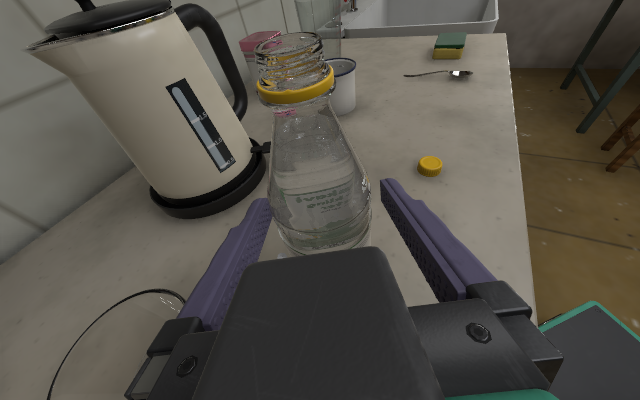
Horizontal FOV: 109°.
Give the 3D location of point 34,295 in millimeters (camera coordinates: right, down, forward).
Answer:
(-348, 116, 281)

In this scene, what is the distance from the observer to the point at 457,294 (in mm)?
73

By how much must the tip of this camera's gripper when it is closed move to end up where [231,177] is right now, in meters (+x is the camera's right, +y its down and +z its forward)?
(-0.127, -0.031, 0.153)

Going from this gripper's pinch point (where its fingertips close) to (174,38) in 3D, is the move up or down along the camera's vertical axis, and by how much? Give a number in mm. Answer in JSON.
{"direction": "up", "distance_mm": 161}

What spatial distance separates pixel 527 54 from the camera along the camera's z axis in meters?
2.16

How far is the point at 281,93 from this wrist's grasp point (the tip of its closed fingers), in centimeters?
9.5

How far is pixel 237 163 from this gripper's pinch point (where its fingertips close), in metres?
0.20

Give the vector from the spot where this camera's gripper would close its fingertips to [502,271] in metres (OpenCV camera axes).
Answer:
(0.173, 0.070, 0.055)

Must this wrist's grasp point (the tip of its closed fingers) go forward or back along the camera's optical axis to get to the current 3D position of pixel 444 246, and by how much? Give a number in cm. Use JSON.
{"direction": "back", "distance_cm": 7.8}

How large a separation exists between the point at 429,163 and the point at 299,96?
0.928 feet

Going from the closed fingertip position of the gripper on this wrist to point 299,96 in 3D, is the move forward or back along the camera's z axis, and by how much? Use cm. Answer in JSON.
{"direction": "back", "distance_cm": 8.5}

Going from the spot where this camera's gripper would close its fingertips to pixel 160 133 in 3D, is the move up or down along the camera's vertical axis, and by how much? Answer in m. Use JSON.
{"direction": "up", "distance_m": 0.072}

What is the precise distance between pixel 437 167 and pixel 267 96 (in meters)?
0.28

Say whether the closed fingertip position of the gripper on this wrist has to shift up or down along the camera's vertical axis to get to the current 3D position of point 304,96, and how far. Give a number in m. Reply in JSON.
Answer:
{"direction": "up", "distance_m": 0.037}

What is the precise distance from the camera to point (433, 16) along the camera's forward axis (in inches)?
44.45

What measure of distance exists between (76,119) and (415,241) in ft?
1.73

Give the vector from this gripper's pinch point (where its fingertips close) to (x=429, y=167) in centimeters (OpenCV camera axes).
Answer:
(14.5, -4.3, 14.4)

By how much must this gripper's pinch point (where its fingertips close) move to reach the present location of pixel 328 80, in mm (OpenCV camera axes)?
(0, -44, -82)

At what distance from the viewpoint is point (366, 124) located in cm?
42.7

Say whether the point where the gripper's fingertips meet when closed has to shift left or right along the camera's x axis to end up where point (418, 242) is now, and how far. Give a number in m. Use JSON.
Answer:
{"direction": "right", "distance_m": 0.040}
